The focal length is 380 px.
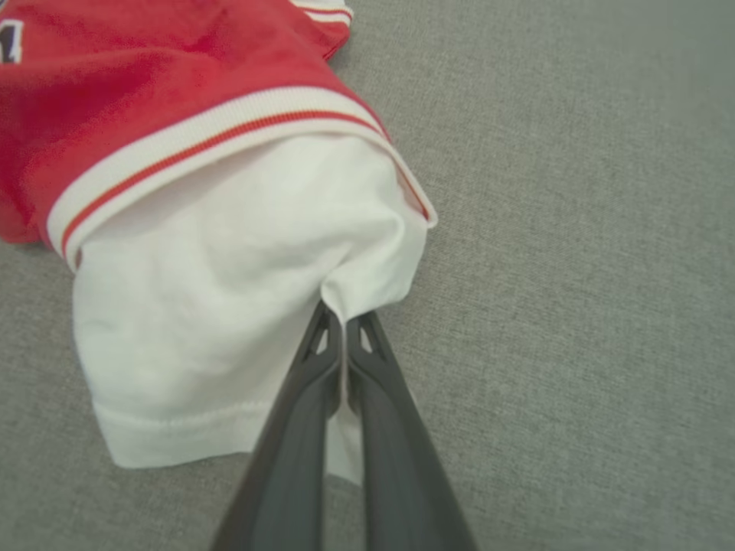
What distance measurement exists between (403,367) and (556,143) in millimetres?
127

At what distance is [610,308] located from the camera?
0.152 metres

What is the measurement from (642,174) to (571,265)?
0.067 meters

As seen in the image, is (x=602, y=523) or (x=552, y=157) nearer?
(x=602, y=523)

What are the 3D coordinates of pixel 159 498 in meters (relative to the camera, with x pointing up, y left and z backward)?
(-0.069, 0.064, -0.110)

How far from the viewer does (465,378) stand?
0.438ft

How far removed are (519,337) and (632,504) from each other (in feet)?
0.209

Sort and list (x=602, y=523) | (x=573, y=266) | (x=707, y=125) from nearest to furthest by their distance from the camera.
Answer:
(x=602, y=523) < (x=573, y=266) < (x=707, y=125)

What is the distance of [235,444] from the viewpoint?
0.367 feet

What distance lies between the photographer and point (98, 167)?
9.4cm

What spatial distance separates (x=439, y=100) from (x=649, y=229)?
10.6 centimetres

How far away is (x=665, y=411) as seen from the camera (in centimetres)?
14.2

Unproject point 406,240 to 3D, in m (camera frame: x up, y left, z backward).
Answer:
(0.008, -0.009, -0.093)

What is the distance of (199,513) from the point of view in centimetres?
11.0

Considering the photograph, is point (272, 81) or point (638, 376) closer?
point (272, 81)

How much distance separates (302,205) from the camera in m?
0.090

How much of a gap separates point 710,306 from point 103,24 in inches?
9.57

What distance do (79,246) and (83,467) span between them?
0.071 m

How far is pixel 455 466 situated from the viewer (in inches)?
4.91

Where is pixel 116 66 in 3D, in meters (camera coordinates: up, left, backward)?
(0.059, 0.070, -0.097)

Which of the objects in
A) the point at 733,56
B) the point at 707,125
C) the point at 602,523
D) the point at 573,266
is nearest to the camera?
the point at 602,523

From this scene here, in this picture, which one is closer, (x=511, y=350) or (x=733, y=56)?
(x=511, y=350)

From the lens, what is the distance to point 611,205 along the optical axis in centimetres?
17.1
